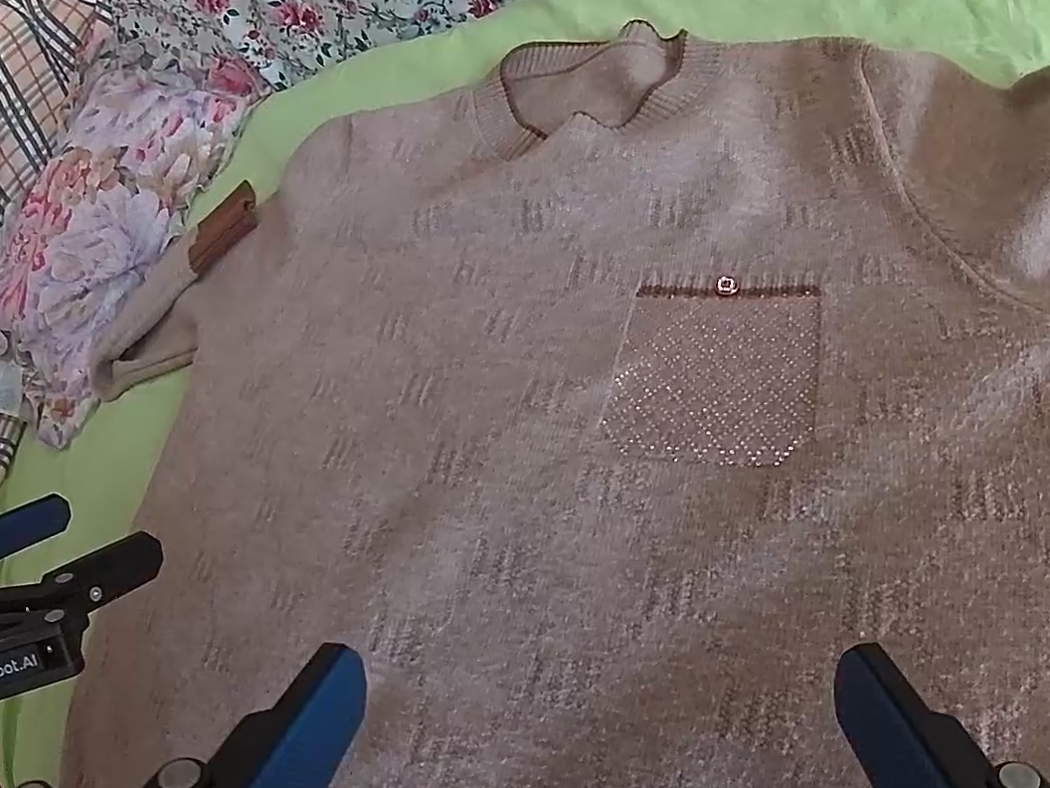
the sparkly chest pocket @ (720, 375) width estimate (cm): 6.9
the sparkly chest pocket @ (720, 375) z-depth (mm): 199
